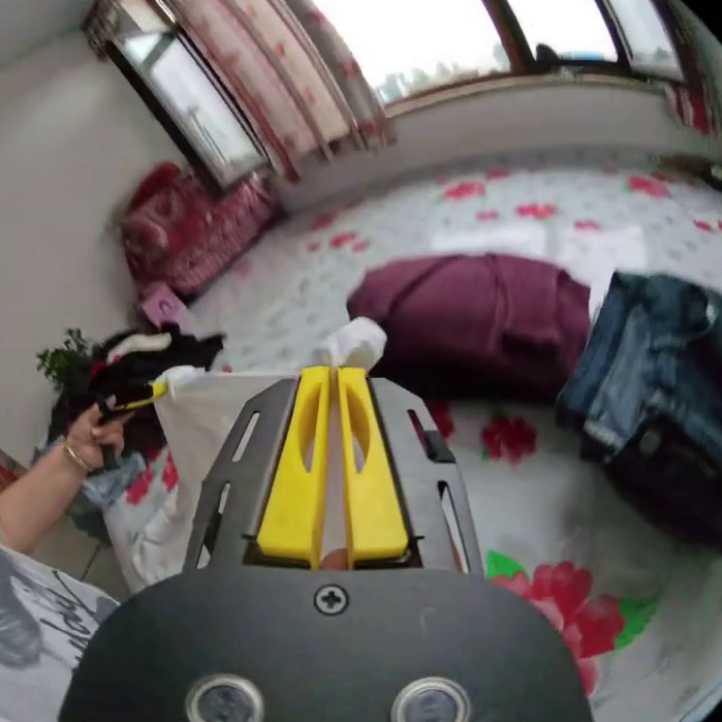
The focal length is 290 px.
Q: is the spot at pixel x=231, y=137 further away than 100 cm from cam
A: Yes.
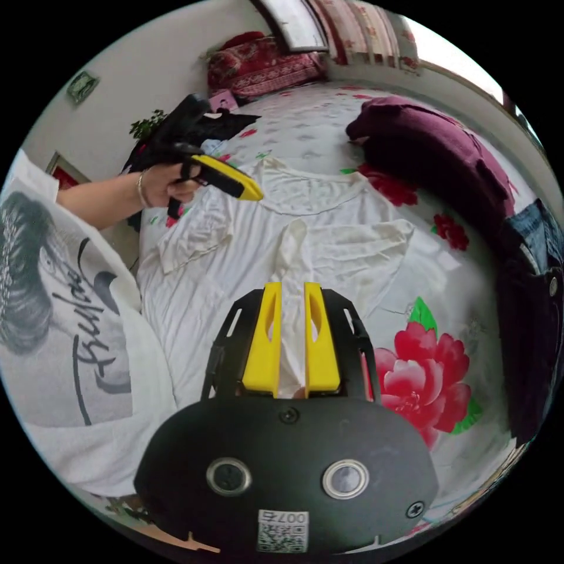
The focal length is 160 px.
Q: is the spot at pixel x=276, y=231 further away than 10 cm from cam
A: Yes.
